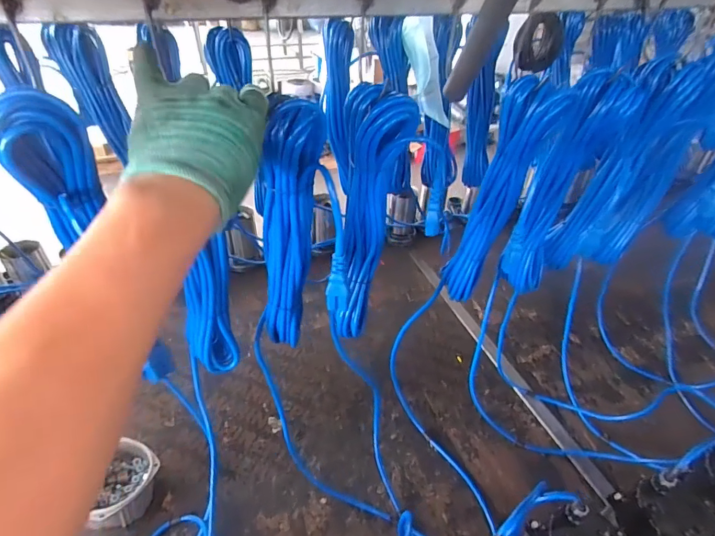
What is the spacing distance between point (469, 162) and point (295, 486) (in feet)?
2.54

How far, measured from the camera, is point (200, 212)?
278mm

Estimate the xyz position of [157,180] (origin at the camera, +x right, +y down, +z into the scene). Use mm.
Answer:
(-128, -56, 266)

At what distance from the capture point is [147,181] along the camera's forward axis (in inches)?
10.38

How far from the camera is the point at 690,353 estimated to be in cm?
105.2

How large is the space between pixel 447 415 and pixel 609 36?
922mm

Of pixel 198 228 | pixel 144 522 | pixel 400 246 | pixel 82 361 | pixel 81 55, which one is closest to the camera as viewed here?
pixel 82 361

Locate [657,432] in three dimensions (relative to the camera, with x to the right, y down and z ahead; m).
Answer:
(0.589, 0.323, 0.824)

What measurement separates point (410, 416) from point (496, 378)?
22.5 centimetres

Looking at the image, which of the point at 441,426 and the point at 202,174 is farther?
the point at 441,426

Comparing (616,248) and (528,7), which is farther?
(616,248)

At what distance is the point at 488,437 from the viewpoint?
0.85 metres

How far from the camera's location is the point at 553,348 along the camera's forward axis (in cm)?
104.0

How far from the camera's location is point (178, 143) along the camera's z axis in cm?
28.8

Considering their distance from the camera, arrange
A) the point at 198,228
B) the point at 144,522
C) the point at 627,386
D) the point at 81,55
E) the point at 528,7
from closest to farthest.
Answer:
the point at 198,228 → the point at 528,7 → the point at 81,55 → the point at 144,522 → the point at 627,386

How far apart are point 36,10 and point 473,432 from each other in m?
0.90

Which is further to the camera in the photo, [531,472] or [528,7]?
[531,472]

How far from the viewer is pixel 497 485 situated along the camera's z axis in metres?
0.78

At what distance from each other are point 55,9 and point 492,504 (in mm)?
903

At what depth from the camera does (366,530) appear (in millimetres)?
709

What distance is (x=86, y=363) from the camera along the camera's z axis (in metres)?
0.20

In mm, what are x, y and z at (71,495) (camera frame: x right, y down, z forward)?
(-132, 105, 190)

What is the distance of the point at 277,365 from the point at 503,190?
661 mm
